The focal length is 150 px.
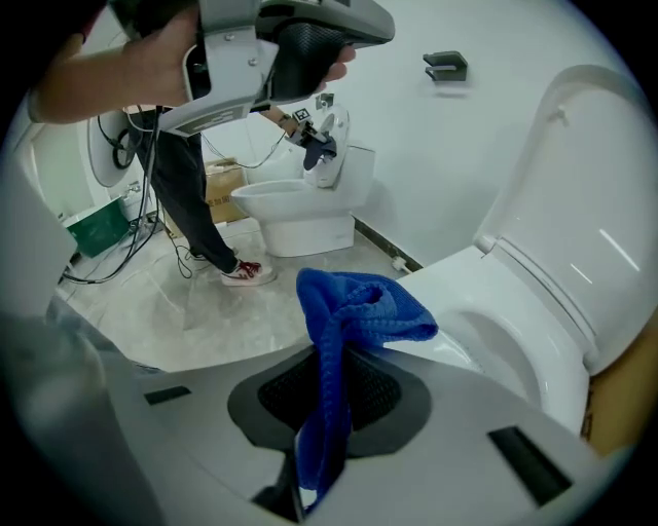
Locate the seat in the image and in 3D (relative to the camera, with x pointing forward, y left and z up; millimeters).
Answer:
(468, 303), at (182, -200, -57)

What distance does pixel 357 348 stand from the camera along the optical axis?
0.091 m

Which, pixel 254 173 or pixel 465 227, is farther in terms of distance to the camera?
pixel 254 173

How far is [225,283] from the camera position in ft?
2.294

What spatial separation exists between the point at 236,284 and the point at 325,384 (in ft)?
2.572

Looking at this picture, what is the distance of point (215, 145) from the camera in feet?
5.144

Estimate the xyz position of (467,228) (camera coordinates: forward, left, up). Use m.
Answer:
(0.540, -0.583, 0.158)

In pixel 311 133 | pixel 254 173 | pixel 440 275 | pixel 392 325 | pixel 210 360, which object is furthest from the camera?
pixel 254 173

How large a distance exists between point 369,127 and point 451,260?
1.096 metres

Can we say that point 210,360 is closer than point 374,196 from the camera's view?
Yes

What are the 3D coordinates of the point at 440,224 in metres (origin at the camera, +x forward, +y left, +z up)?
(0.650, -0.520, 0.196)

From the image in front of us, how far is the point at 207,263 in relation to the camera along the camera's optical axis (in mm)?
820

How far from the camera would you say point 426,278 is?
8.18 inches

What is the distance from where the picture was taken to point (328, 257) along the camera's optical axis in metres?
0.950

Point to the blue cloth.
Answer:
(355, 309)

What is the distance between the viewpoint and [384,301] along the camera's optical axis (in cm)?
10.7

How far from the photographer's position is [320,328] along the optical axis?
103mm

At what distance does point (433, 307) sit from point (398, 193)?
0.839 meters

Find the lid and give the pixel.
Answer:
[576,196]

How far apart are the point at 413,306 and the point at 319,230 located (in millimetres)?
848
